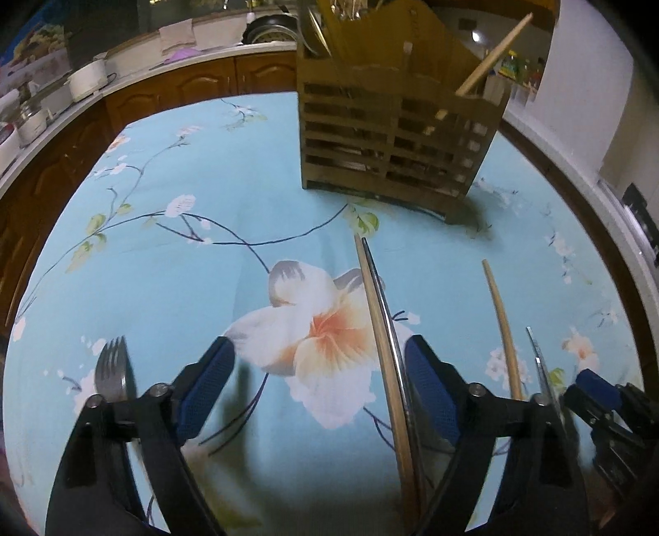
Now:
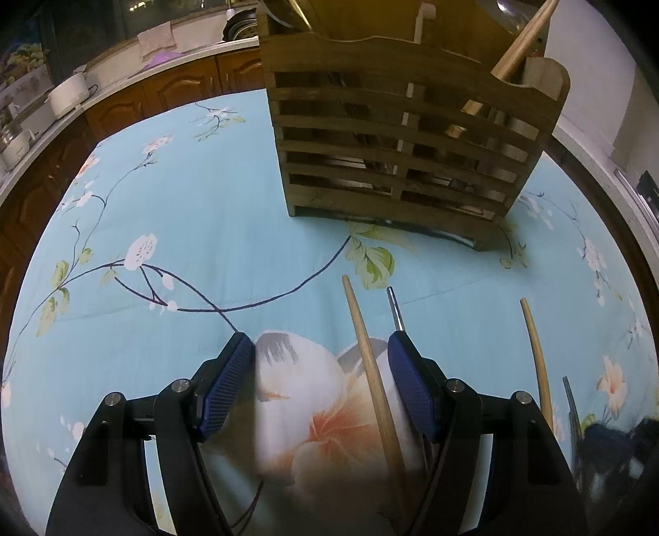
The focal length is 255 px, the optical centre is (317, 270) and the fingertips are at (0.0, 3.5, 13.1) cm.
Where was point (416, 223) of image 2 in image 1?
[397, 197]
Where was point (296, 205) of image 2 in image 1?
[308, 180]
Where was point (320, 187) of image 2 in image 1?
[328, 166]
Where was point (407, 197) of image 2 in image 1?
[391, 177]
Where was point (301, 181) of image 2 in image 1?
[314, 161]
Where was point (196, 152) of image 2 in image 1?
[225, 139]
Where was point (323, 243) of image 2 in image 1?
[326, 207]
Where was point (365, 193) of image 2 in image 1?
[360, 172]
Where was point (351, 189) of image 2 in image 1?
[350, 169]
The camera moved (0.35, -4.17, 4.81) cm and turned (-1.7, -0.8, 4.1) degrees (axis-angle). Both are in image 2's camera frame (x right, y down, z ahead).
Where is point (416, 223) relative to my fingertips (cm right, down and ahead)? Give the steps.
Same point in image 1: (397, 197)
Lens distortion: too large to triangulate
Depth ≈ 15.1 cm
Right of the camera ≈ 6.2 cm
Down from the camera ≈ -3.0 cm
Offset = (right, down, depth) − fingertips = (6.2, -3.0, 15.1) − (0.0, 3.5, 13.1) = (6.2, -6.5, 2.0) cm
Would the fingertips close on that exact spot? no
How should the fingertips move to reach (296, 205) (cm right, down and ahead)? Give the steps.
Same point in image 1: (308, 180)
Lens distortion: too large to triangulate
Depth ≈ 16.3 cm
Right of the camera = (x − centre x) × depth / focal length = (296 − 317) × 16.3 / 255 = -1.3 cm
Down from the camera = (y − centre y) × depth / focal length = (205 − 270) × 16.3 / 255 = -4.2 cm
Offset = (right, down, depth) − fingertips = (-1.3, -4.2, 16.3) − (0.0, 3.5, 13.1) = (-1.3, -7.7, 3.2) cm
Would the fingertips close on that exact spot? no
